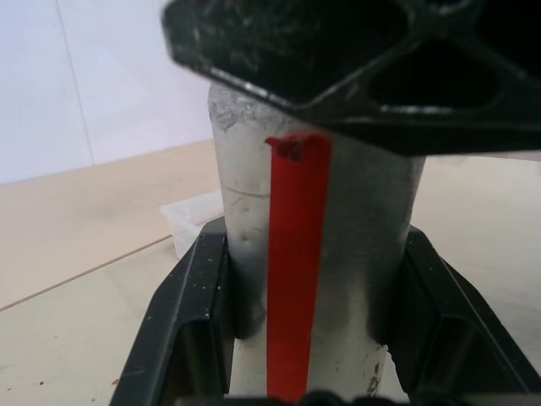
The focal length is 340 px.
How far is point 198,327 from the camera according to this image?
0.192ft

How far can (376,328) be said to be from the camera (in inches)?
2.91

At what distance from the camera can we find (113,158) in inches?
23.99

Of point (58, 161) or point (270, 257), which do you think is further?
point (58, 161)

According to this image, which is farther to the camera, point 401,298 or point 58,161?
point 58,161

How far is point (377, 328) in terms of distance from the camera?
74 millimetres

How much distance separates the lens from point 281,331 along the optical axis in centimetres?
6.9

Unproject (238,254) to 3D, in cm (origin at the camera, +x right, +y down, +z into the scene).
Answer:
(-0.7, 1.0, 6.9)

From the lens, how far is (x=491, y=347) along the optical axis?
2.25 inches

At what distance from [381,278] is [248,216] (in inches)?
1.17

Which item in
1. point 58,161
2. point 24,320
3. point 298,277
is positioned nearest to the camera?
point 298,277

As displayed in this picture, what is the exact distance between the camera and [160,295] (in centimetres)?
6.4

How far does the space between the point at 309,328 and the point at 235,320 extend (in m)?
0.019

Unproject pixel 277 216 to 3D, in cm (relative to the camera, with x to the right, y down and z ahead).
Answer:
(0.1, 0.2, 6.0)

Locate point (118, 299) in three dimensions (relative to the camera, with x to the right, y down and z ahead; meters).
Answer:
(-0.106, 0.066, 0.230)

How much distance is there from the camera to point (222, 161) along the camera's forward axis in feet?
0.209

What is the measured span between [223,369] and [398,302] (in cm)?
4.0

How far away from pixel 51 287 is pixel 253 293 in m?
0.235

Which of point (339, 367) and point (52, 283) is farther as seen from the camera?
point (52, 283)

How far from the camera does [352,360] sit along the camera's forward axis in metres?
0.075

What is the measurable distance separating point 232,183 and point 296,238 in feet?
0.052

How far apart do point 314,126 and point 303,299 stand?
33 millimetres

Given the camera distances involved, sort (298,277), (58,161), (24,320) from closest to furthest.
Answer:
(298,277) < (24,320) < (58,161)
